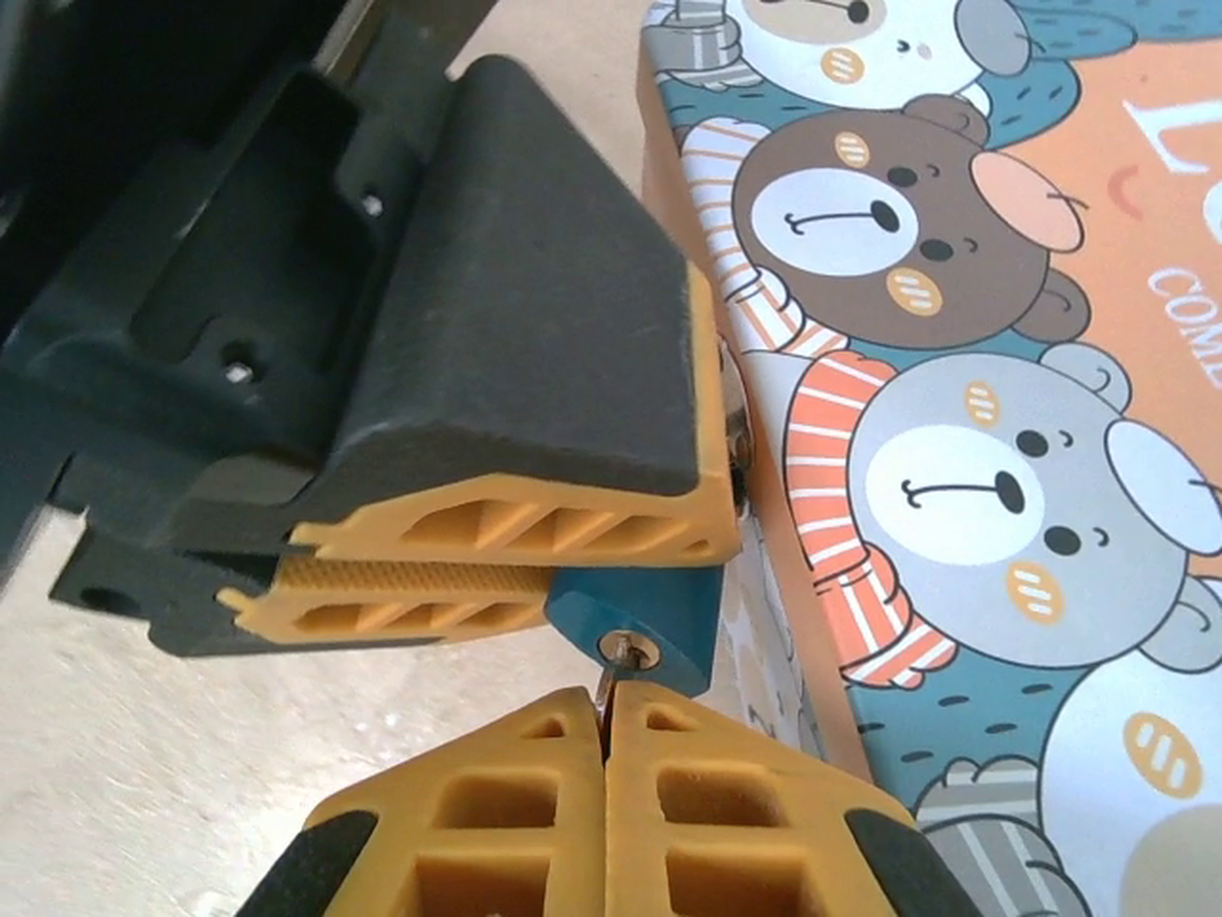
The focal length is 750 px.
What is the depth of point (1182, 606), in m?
0.10
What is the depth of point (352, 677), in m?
0.19
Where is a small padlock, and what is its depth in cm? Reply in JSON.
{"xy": [669, 610], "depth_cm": 10.1}
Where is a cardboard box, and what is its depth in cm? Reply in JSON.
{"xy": [993, 287], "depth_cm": 12.8}
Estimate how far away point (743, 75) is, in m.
0.16
